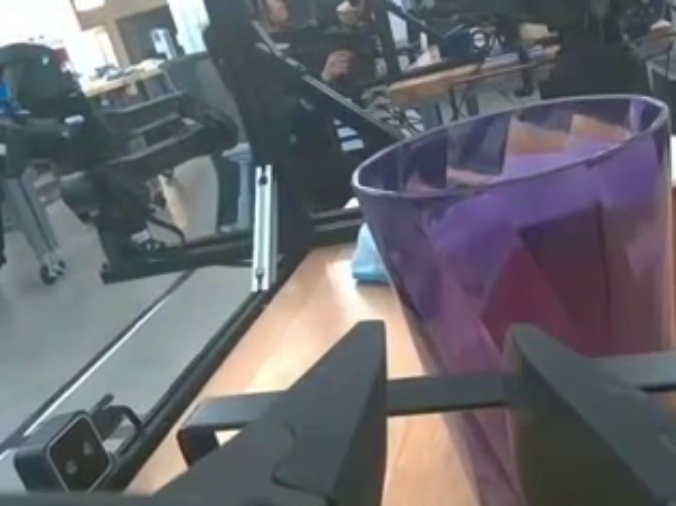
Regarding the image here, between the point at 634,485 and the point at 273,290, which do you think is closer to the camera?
the point at 634,485

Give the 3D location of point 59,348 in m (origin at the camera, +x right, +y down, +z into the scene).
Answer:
(-1.130, 0.390, 2.895)

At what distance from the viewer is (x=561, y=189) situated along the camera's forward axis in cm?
18.0

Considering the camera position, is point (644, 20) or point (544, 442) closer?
point (544, 442)

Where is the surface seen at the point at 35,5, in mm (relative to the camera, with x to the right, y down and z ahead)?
(-1822, -1498, 4321)

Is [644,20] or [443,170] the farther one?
[644,20]

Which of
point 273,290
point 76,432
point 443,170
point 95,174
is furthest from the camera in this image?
point 95,174

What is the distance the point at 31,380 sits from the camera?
2659mm

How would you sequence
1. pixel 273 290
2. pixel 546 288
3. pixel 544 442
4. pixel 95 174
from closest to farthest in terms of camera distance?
pixel 544 442
pixel 546 288
pixel 273 290
pixel 95 174

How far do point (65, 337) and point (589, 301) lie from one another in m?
3.059

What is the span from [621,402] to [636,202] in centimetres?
12.4

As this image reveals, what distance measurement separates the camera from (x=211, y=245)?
0.895 m

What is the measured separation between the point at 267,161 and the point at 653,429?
72.1cm

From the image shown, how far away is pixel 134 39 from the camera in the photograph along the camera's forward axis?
4522 mm

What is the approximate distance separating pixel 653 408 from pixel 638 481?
0.018m

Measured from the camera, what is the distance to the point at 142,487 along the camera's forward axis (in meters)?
0.453

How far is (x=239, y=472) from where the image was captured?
0.065 metres

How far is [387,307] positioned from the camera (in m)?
0.604

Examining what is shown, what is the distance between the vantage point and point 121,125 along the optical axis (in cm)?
88.4

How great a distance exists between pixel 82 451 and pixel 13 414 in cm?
222.2

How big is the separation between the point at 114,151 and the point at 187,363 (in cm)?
37.6

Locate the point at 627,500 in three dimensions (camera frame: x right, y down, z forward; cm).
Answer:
(2.7, 2.3, 6.3)

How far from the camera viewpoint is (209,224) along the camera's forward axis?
957 mm
